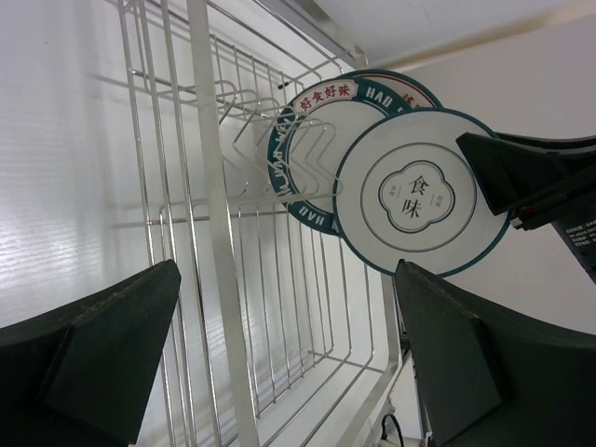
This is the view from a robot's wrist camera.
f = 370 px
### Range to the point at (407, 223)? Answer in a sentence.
From the viewpoint of this photo, the point at (407, 223) is 37.1 cm away.

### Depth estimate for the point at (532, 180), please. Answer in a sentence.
The depth of the point at (532, 180) is 30.5 cm.

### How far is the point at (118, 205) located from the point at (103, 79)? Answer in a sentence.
The distance of the point at (118, 205) from the point at (103, 79) is about 9.2 cm.

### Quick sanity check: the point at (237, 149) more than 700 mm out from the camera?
no

